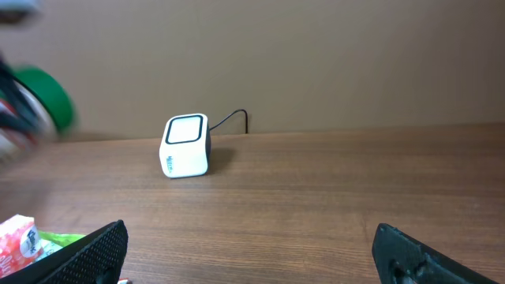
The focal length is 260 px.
Q: How far left or right of the fingertips is the white barcode scanner? In cm, please.
A: left by 12.4
Q: Measured only along the gripper's pointing direction, how far away from the fingertips is the white barcode scanner? In cm, please. Number only.
A: 35.8
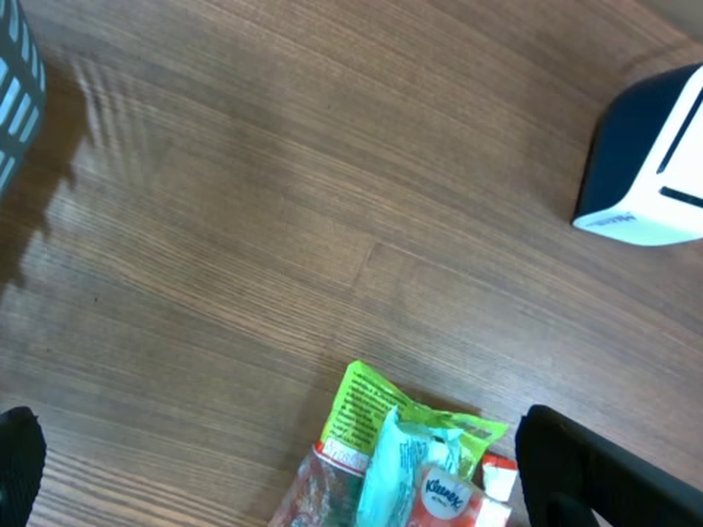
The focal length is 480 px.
Q: How far left or right of the fingertips is the green packet? In cm, please.
A: right by 6.0
Q: Measured only along the gripper's pointing direction, how far away from the fingertips is the white barcode scanner? In cm, please. Number only.
A: 25.1
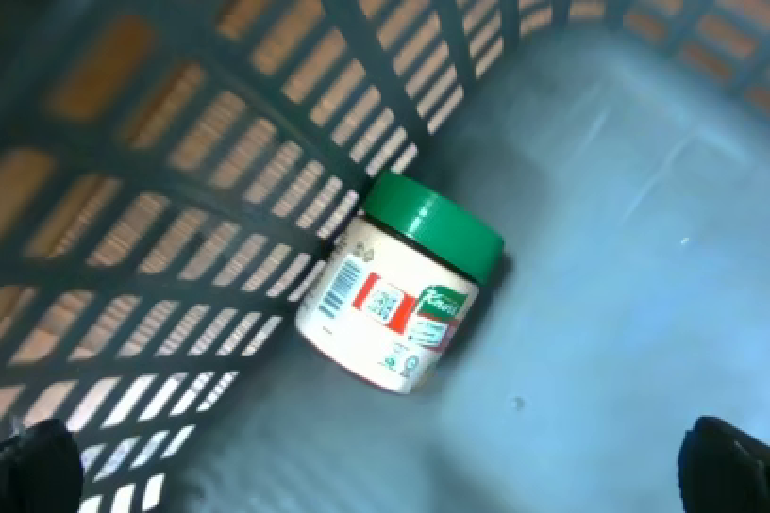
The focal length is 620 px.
Q: Measured only along the gripper's pointing direction, how far away from the fingertips is the jar? In cm, please. Number only.
A: 14.2
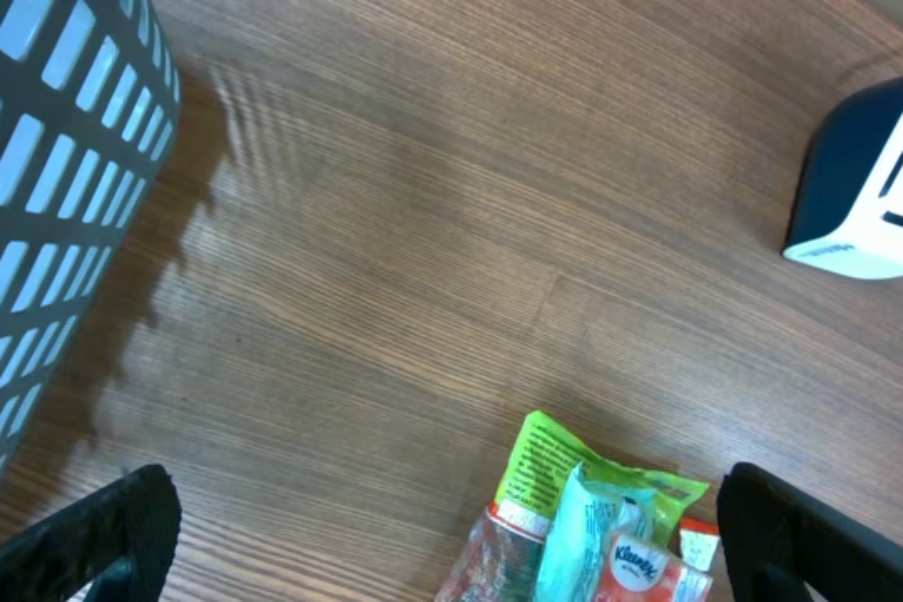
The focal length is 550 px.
Q: Measured only along the gripper's pointing direction, how far away from the fingertips is the green packet? In cm, please. Number only.
A: 19.0
